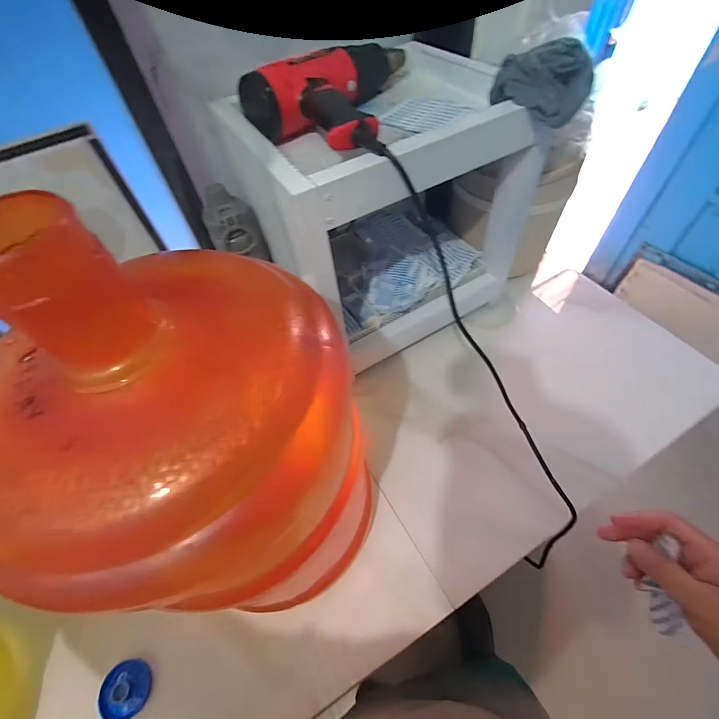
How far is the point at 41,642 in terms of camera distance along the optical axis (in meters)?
0.454

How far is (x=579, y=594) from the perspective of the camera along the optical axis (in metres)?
1.062

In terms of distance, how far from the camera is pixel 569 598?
108.4 cm

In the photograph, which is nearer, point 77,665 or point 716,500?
point 77,665

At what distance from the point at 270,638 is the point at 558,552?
102.6 cm

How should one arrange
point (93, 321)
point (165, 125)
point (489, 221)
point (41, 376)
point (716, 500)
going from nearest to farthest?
point (93, 321), point (41, 376), point (165, 125), point (489, 221), point (716, 500)

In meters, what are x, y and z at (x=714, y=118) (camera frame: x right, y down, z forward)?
(1.210, -0.823, 1.220)

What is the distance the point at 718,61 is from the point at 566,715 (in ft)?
6.806

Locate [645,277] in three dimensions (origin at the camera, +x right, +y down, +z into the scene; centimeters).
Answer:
(126.8, -36.6, 158.7)

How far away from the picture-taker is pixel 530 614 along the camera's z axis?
1163 millimetres

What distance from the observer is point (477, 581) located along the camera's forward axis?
0.463 m

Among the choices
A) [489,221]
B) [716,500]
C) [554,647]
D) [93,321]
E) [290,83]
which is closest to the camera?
[93,321]

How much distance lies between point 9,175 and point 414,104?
52.3cm

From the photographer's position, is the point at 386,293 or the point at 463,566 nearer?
the point at 463,566

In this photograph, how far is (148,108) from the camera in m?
0.458

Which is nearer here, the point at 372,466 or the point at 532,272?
the point at 372,466

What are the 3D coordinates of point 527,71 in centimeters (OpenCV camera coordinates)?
(18.5, -31.8, 39.5)

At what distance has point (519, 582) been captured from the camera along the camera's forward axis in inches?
47.35

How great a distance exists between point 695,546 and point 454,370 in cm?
35.9

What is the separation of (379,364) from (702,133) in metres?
1.556

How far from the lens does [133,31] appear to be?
0.426 meters

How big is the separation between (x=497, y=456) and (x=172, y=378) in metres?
0.512

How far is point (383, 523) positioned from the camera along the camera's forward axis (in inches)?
19.87
